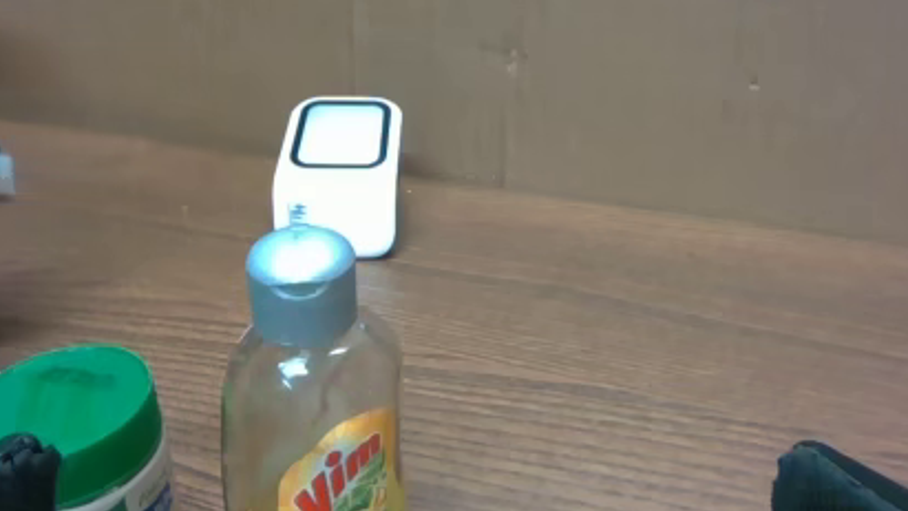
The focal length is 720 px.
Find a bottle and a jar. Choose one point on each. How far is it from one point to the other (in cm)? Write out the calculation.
Bottle: pixel (314, 483), depth ≈ 21.9 cm
Jar: pixel (74, 399), depth ≈ 26.3 cm
Offset across the image ≈ 9.7 cm
Depth offset = 26.3 − 21.9 = 4.4 cm
Distance = √(offset across the image² + depth offset²) = √(9.7² + 4.4²) = 10.7 cm
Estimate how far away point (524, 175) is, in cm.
65.1
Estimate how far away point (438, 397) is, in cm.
39.3
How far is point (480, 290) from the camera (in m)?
0.496
